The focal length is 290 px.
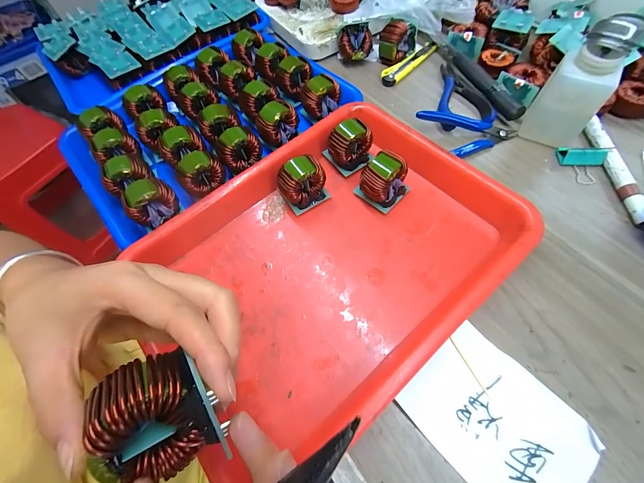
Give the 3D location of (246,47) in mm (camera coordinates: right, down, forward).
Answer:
(-109, -278, 416)

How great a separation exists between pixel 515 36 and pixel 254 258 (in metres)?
0.463

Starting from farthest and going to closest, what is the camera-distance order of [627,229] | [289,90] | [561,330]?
1. [289,90]
2. [627,229]
3. [561,330]

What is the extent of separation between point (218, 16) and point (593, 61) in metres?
0.493

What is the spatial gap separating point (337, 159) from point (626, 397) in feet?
1.059

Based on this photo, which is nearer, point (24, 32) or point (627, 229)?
point (627, 229)

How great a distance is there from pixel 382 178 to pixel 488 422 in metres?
0.220

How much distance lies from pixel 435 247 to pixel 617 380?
0.171 m

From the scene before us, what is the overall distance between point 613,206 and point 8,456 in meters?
0.518

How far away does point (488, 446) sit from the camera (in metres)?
0.215

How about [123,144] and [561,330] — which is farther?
[123,144]

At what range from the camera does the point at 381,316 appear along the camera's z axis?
0.264 metres

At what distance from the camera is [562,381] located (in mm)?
232

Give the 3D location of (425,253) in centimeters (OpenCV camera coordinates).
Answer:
(10.3, 1.2, 29.0)

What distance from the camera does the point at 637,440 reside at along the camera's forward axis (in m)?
0.213

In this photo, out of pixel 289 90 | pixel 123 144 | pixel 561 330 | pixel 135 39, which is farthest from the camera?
pixel 135 39

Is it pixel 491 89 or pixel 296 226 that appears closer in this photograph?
pixel 296 226

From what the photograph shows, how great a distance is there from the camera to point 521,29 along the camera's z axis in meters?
0.386

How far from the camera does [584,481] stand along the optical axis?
0.200 metres

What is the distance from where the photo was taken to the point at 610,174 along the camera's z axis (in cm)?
31.6

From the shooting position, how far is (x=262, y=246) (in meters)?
0.307

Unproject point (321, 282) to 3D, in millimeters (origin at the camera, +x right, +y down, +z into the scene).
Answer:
(-1, 41, 283)

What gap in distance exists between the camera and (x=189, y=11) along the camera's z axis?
473 mm
